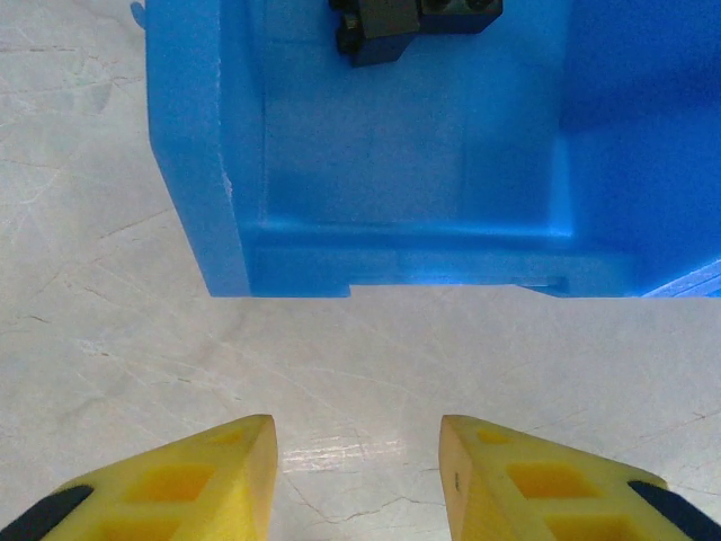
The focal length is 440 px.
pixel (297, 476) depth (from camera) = 19.8 centimeters
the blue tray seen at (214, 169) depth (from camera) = 7.3 centimeters
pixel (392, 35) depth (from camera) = 14.6 centimeters
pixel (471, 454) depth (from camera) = 7.1 centimeters
